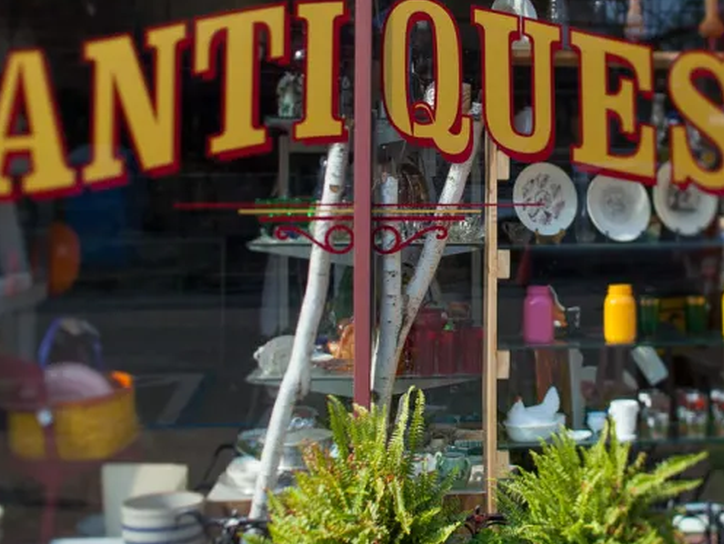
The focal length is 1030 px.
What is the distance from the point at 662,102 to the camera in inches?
169

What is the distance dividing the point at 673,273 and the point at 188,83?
218cm

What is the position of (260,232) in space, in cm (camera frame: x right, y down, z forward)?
(-40, -15, 396)

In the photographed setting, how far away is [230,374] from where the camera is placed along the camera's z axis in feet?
13.3

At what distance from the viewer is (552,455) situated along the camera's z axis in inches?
133

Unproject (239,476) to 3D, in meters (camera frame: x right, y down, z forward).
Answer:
(-0.48, 0.79, 4.03)

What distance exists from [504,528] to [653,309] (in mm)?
1376

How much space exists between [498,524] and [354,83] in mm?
1692

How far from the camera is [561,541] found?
3.27 m

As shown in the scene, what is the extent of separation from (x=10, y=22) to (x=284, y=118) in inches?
43.2

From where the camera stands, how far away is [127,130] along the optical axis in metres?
3.86

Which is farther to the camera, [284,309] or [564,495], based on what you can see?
[284,309]

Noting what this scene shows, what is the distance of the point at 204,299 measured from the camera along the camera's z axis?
3.96 metres

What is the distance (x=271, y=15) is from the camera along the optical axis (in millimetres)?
3906

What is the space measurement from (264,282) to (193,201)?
0.41 meters

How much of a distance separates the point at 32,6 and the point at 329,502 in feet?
7.08

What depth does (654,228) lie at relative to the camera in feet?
14.3

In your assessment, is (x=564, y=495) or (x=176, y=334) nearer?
(x=564, y=495)

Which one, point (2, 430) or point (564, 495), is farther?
point (2, 430)

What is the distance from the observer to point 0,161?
3.80m

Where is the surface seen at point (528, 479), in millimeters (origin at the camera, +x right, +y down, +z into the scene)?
(545, 678, 3442)
